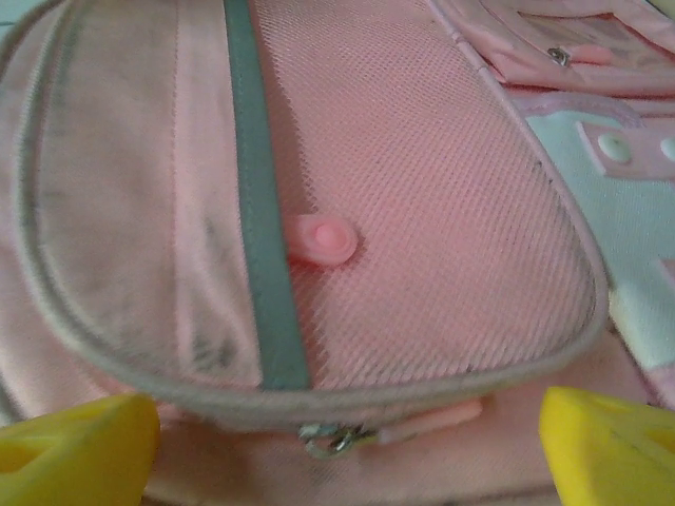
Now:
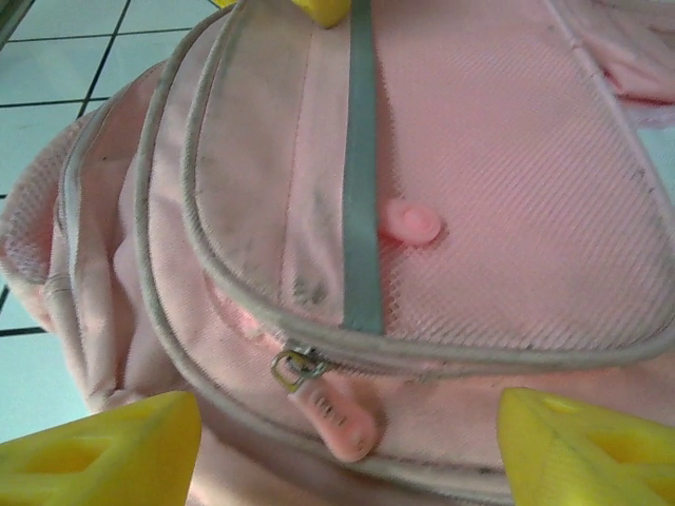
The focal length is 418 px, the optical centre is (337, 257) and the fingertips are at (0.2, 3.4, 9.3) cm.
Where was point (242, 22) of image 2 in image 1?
[83, 9]
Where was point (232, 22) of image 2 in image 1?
[71, 10]
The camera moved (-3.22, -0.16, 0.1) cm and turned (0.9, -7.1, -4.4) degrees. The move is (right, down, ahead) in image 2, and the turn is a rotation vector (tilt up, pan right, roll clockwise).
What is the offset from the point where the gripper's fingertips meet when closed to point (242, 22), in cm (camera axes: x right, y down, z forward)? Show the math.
In image 1: (83, 9)
Lens distortion: small
Without the rotation = (83, 9) rotated by (-0.9, 7.1, 4.4) degrees = (169, 17)
Disparity in x = 169 - 242 = -73 px
Pixels from centre = 169 - 337 = -168 px
Depth = (focal length * move right - pixels from centre * move ahead) / disparity = (418 * (-3.22) - (-168) * 0.1) / (-73) = (-1345.96 - (-16.8)) / (-73) = -1329.16 / (-73) = 18.2 cm
Right of the camera = (x - centre x) * depth / focal length = (242 - 337) * 18.2 / 418 = -4.1 cm
Down from the camera = (y - centre y) * depth / focal length = (22 - 257) * 18.2 / 418 = -10.2 cm
From the fingertips = (right, down, depth) - fingertips = (-4.1, -10.2, 18.2) - (0.2, 3.4, 9.3) = (-4.3, -13.6, 8.9) cm
Is that point where the fingertips would close? no
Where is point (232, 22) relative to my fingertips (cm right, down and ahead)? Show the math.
In image 1: (71, 10)
Lens distortion: small
Without the rotation = (71, 10) rotated by (-0.9, 7.1, 4.4) degrees = (158, 18)
Disparity in x = 158 - 232 = -74 px
Pixels from centre = 158 - 337 = -179 px
Depth = (focal length * move right - pixels from centre * move ahead) / disparity = (418 * (-3.22) - (-179) * 0.1) / (-74) = (-1345.96 - (-17.9)) / (-74) = -1328.06 / (-74) = 17.9 cm
Right of the camera = (x - centre x) * depth / focal length = (232 - 337) * 17.9 / 418 = -4.5 cm
Down from the camera = (y - centre y) * depth / focal length = (22 - 257) * 17.9 / 418 = -10.1 cm
From the fingertips = (right, down, depth) - fingertips = (-4.5, -10.1, 17.9) - (0.2, 3.4, 9.3) = (-4.7, -13.5, 8.6) cm
Is that point where the fingertips would close? no
